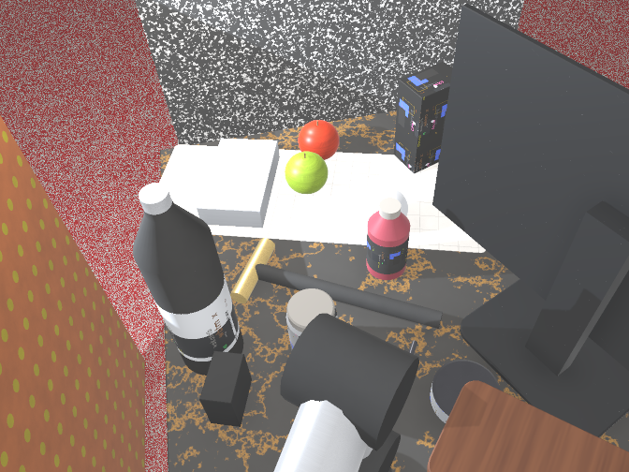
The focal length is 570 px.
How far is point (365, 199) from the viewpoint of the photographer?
97.7cm

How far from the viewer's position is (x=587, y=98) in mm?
533

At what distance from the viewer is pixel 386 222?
78.9 cm

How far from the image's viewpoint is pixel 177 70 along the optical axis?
4.364 ft

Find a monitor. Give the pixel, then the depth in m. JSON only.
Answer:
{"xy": [625, 251], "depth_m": 0.546}

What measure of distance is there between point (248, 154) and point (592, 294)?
611 millimetres

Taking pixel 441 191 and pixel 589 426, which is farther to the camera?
pixel 441 191

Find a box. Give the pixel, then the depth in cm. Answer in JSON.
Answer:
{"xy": [421, 116], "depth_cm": 91.6}

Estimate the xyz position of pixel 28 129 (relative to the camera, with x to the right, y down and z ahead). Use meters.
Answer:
(-1.207, -0.449, 2.403)

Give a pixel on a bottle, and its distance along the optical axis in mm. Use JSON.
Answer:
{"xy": [185, 279], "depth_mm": 615}

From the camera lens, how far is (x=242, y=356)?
71.5 cm

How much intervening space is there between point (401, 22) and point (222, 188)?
0.68m

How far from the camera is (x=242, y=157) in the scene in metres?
1.00

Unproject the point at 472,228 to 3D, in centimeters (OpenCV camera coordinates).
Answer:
(22.0, -1.1, 78.9)

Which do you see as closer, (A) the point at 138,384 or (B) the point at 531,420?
(B) the point at 531,420

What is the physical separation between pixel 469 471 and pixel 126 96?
7.987 ft

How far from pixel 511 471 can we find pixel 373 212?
0.53 m

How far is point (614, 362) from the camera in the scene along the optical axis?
74.7 cm

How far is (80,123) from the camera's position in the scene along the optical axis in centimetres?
241.2

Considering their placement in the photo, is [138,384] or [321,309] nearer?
[321,309]
